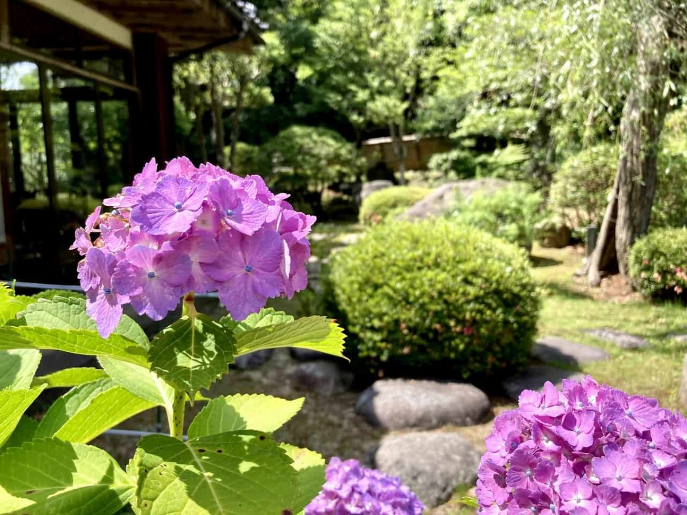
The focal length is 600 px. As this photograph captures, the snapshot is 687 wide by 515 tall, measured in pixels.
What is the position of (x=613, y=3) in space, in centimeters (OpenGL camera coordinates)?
(229, 215, -505)

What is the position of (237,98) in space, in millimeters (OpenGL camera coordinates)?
(-2486, 3753, -14055)

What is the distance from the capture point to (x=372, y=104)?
17.1 m

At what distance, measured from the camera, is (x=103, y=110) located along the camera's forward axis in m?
6.39

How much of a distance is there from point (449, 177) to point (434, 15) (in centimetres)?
445

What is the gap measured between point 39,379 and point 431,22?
13481 millimetres

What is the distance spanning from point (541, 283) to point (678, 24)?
389cm

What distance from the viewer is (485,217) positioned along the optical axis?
8891mm

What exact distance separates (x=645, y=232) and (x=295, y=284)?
8299 millimetres

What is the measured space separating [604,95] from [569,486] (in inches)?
230

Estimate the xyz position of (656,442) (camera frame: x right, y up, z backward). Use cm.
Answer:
(42, -25, -80)

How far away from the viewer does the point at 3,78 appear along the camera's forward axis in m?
4.55

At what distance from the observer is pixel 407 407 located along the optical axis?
415 cm

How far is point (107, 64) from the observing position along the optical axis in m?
6.34

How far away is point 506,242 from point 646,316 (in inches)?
82.9

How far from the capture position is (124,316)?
76 cm

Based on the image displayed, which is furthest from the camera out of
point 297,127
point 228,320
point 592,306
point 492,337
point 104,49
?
point 297,127

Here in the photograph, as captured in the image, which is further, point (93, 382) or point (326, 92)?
point (326, 92)

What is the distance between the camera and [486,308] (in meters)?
4.48

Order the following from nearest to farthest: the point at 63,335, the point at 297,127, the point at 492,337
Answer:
1. the point at 63,335
2. the point at 492,337
3. the point at 297,127

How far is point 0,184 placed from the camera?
460 cm

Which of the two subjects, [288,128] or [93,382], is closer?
[93,382]

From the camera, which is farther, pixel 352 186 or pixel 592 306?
pixel 352 186
